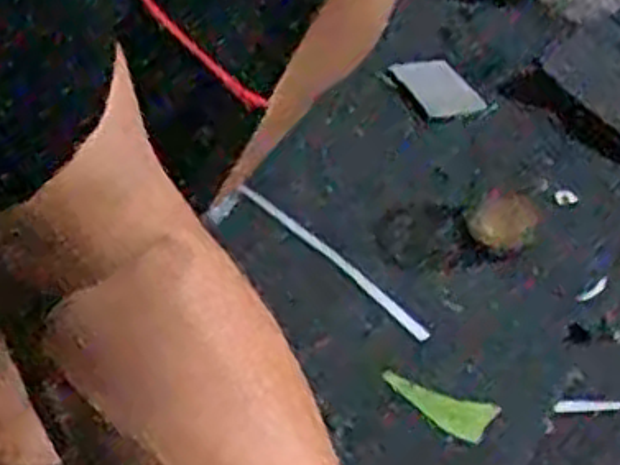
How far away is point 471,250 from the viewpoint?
77.8 centimetres

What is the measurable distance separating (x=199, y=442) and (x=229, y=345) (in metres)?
0.03

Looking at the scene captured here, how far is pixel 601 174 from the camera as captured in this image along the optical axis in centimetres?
83.1

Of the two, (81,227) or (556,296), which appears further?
(556,296)

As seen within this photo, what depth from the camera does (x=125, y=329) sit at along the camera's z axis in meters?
0.35

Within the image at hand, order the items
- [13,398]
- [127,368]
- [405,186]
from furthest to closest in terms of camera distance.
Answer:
[405,186], [13,398], [127,368]

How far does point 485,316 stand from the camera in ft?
2.47

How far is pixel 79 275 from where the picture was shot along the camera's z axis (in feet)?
1.16

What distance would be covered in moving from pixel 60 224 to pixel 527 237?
19.44 inches

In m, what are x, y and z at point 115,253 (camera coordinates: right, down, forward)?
(-0.065, 0.007, 0.357)

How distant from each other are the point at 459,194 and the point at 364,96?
0.12 meters

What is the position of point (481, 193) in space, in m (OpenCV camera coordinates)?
(0.134, -0.031, 0.806)

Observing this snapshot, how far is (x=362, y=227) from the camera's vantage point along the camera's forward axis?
0.81 metres

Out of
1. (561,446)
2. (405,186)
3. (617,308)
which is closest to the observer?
(561,446)

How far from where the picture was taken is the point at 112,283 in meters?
0.35

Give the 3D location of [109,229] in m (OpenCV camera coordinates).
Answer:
(-0.067, -0.001, 0.357)

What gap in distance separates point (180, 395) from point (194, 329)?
0.02 metres

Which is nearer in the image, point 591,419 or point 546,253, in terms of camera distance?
point 591,419

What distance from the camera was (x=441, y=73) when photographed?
0.90 metres

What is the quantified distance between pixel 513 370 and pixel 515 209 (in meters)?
0.15

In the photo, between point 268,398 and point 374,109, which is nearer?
point 268,398

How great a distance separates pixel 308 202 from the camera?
813 millimetres

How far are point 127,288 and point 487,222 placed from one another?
0.48m
